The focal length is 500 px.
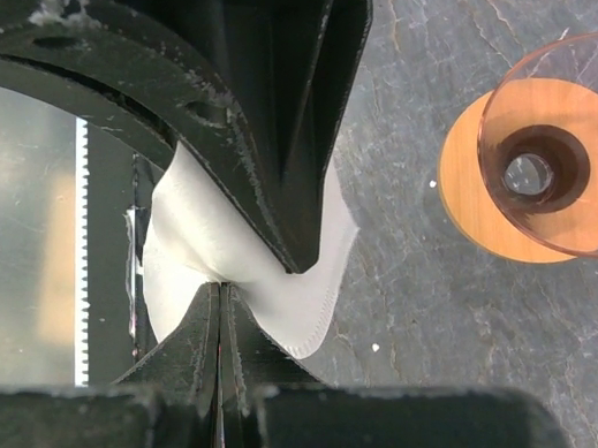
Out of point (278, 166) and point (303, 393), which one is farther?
point (278, 166)

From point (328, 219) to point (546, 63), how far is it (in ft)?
0.695

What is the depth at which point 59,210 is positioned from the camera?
0.506 metres

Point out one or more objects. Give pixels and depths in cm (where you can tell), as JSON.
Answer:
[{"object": "orange dripper", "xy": [477, 196]}, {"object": "filter", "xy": [307, 301], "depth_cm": 16.9}]

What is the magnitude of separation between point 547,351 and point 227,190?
0.447 m

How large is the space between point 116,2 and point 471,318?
474 millimetres

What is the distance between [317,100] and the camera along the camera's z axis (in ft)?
0.456

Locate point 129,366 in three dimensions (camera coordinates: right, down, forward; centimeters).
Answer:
(-17.4, 14.7, 48.7)

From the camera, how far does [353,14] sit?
0.129 meters

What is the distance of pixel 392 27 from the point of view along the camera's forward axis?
0.506m

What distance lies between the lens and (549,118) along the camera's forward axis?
0.347 metres

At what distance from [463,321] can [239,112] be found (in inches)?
17.13

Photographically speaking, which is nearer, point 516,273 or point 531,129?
point 531,129

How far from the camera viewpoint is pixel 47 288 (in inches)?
19.65

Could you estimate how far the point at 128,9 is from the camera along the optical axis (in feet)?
0.197

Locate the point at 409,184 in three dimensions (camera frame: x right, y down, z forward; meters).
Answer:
(0.103, -0.037, 0.493)

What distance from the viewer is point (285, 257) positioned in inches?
5.68

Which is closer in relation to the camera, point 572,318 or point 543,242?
point 543,242
